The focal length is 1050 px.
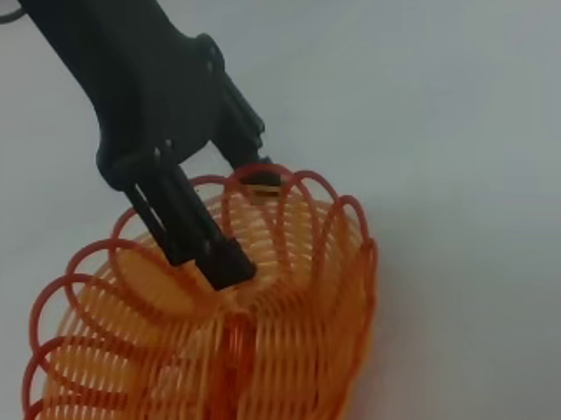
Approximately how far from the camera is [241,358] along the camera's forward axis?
395 millimetres

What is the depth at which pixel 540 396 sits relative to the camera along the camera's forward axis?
36.9 centimetres

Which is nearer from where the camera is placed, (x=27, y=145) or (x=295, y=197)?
(x=295, y=197)

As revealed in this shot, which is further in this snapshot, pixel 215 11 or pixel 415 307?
pixel 215 11

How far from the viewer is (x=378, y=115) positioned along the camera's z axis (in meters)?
0.544

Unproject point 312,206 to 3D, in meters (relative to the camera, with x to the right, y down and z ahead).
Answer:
(0.013, -0.001, 0.428)

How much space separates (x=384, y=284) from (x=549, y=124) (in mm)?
122

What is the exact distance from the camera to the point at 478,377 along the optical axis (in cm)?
38.4

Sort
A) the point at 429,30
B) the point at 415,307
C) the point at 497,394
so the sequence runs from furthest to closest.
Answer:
the point at 429,30 → the point at 415,307 → the point at 497,394

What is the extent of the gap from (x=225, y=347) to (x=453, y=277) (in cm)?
10.0

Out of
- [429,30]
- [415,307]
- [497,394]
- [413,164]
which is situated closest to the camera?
[497,394]

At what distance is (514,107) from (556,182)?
6.6 centimetres

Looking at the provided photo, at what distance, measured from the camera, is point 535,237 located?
436 millimetres

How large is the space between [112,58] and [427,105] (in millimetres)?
219

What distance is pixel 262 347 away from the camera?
39.7 cm

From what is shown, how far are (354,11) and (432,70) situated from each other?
0.098 meters

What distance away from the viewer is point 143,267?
43.1cm

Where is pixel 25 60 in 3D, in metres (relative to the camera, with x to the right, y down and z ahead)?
(-0.171, -0.100, 0.723)

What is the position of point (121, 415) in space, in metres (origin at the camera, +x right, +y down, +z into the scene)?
(-0.060, 0.077, 0.391)

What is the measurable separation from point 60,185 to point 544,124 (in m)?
0.258

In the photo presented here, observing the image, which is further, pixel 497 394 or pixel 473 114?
pixel 473 114

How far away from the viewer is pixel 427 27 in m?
0.602

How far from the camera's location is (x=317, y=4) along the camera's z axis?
0.664 metres
